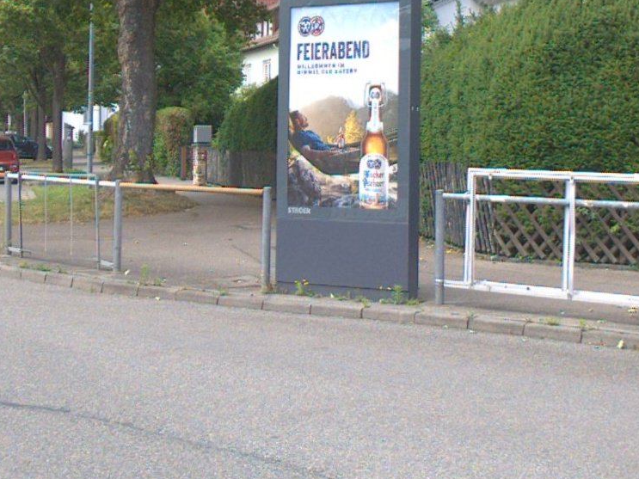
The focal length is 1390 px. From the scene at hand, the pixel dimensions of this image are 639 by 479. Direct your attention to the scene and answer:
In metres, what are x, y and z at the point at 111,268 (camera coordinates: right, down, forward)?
(-2.14, 0.28, 14.27)

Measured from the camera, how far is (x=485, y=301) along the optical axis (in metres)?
11.7

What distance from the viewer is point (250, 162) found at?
30.0 meters

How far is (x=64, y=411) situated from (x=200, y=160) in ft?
98.6

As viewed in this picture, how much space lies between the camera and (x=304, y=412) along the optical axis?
7.77 meters

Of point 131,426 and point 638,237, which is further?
point 638,237

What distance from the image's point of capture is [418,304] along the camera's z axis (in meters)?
11.7

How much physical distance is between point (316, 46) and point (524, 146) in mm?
3183

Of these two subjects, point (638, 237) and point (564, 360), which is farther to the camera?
point (638, 237)

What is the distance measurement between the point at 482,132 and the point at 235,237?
4063 millimetres

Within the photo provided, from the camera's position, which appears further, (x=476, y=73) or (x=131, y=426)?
(x=476, y=73)

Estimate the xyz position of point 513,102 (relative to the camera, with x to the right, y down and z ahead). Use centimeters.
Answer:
(203, -137, 1451)

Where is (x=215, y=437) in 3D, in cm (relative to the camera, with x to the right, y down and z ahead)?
(-54, 98, 728)

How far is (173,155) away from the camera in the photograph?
43839 millimetres

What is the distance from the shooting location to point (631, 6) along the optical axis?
45.2 ft

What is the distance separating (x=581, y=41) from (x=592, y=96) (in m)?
0.55

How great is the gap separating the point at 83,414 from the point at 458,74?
888 centimetres

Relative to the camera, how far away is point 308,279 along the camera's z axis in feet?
40.9

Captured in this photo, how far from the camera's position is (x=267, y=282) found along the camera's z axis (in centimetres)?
1277

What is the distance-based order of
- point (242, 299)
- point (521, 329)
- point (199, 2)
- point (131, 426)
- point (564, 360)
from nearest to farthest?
point (131, 426) < point (564, 360) < point (521, 329) < point (242, 299) < point (199, 2)

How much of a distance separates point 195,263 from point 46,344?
463 cm

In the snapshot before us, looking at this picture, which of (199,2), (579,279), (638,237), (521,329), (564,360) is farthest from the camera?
(199,2)

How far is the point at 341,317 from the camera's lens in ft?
37.9
